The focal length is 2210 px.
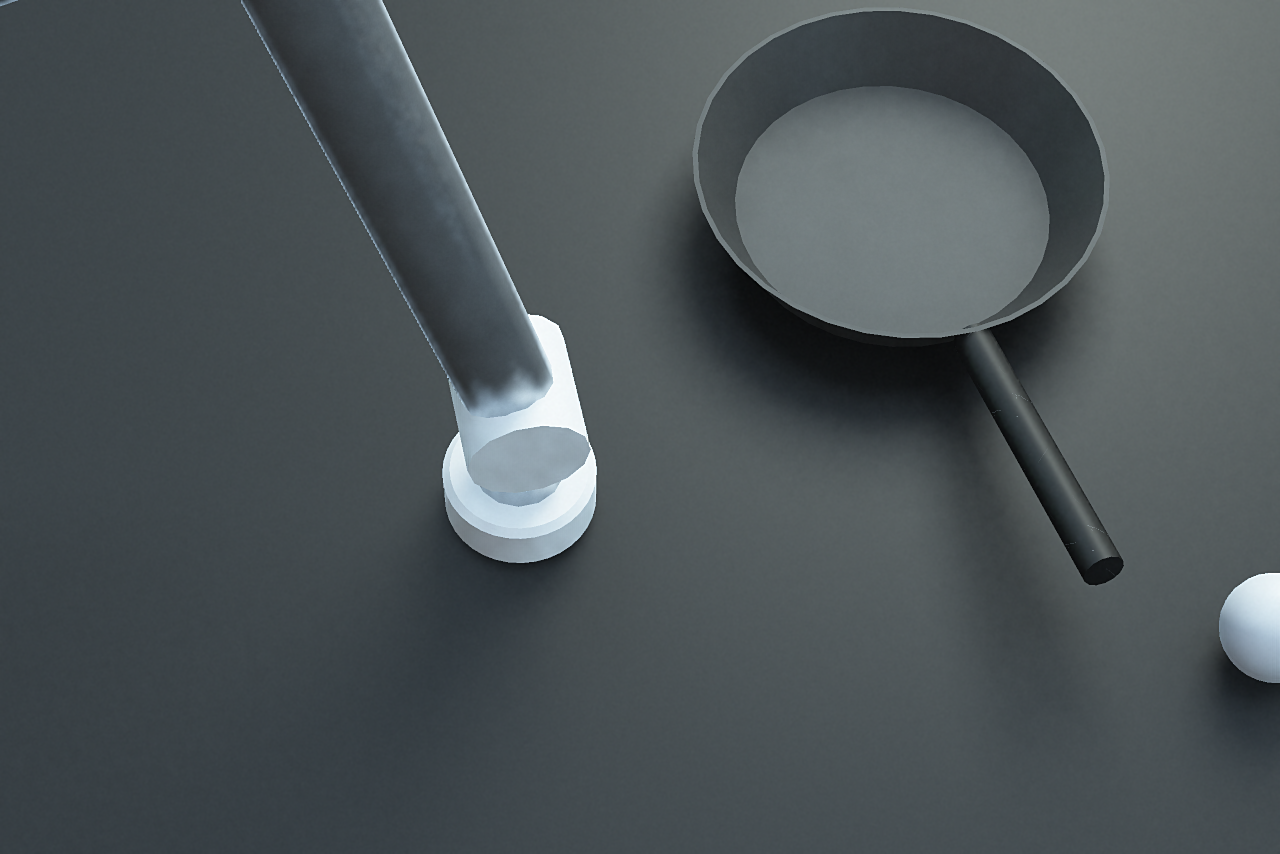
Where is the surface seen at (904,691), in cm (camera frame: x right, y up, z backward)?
(13.7, -13.7, -114.6)

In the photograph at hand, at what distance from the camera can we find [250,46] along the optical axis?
136.2cm

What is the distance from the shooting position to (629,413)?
1.23 metres

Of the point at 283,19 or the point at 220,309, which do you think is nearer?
the point at 283,19

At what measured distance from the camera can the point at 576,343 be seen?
125.3cm

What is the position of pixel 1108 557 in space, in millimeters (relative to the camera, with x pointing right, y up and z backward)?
(234, -65, -1104)

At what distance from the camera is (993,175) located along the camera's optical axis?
1318mm

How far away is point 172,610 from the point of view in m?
1.16

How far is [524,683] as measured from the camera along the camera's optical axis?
1.14 metres

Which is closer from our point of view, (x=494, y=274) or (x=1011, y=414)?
(x=494, y=274)

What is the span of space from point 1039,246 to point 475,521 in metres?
0.38

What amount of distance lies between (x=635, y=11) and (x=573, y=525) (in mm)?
383

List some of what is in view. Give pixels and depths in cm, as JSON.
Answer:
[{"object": "pan", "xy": [914, 202], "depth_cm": 130.6}]

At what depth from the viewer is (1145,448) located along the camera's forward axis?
1.23 metres

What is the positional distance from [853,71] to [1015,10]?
0.12 m

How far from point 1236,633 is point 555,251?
0.44m

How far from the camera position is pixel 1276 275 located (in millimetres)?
1290
